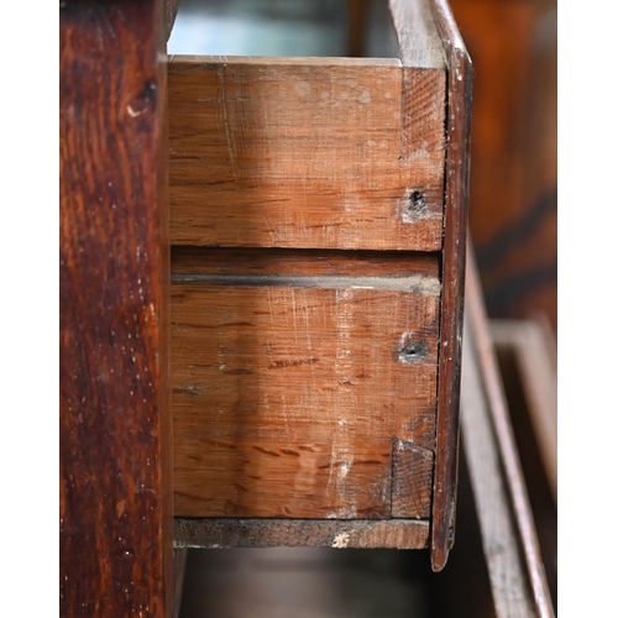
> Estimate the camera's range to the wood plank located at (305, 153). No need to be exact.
0.49 m
